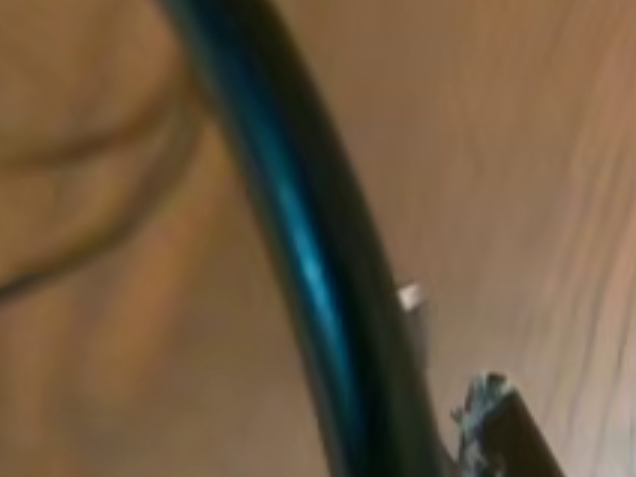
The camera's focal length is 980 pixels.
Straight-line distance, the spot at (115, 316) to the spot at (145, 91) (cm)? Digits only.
6.7

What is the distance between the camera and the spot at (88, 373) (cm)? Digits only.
29.7

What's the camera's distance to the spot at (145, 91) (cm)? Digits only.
29.5

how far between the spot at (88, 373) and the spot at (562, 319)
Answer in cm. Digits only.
14.1

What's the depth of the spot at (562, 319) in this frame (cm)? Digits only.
29.5

